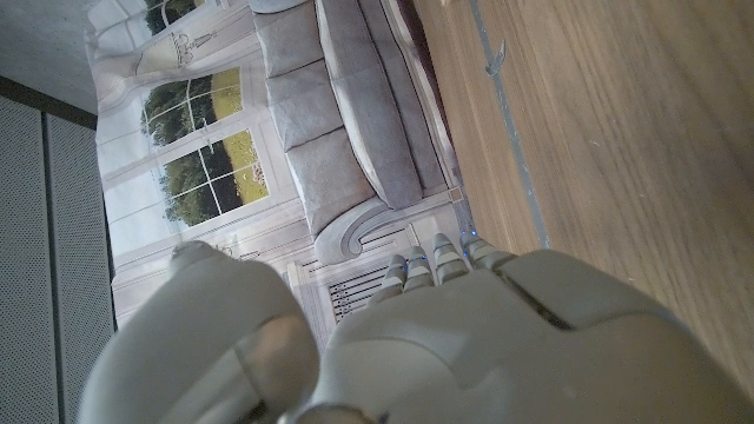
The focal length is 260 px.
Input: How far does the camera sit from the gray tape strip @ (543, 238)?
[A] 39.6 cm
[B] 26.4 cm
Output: B
